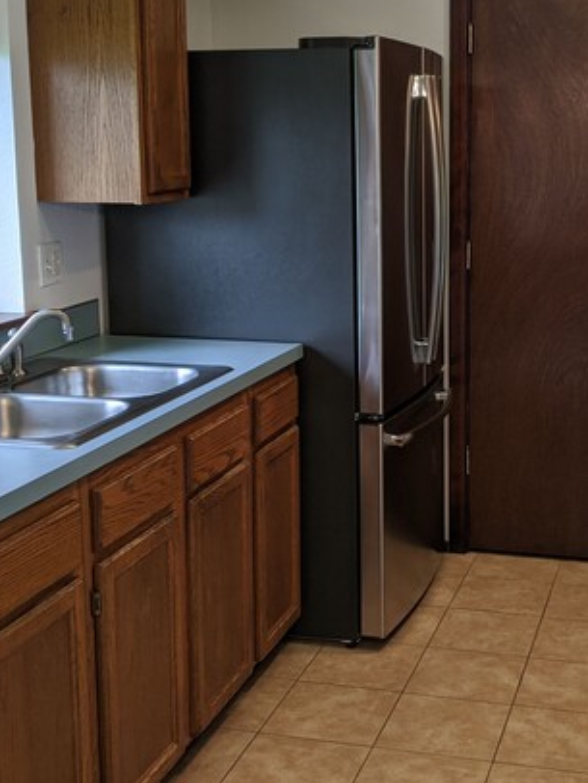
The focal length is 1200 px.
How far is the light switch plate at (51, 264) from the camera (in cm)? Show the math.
Opposite edges: (49, 240), (51, 286)
Actual size ≈ 12.2 cm
Size in the image = √((51 - 49)² + (286 - 240)²) = 46 px
Distance from the camera = focal length · actual size / size in the image = 1200 · 12.2 / 46 = 318.3 cm
